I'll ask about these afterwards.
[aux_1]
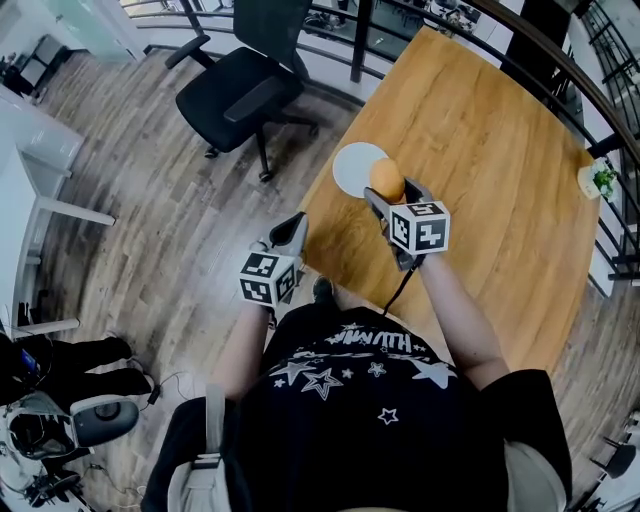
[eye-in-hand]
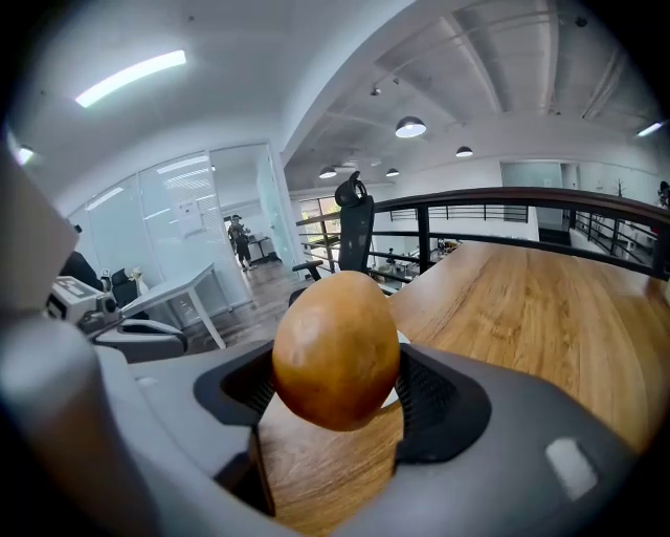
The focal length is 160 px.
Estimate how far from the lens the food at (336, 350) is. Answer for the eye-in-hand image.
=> 6 centimeters.
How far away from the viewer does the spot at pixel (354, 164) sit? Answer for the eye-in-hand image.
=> 465 centimeters.
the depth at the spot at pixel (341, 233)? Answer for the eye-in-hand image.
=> 112 centimeters.
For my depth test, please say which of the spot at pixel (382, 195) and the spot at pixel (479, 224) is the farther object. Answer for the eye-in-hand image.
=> The spot at pixel (382, 195).
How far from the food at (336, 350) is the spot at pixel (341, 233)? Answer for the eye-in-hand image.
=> 109 centimeters.
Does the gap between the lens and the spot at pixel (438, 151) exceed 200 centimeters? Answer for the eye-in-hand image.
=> Yes.
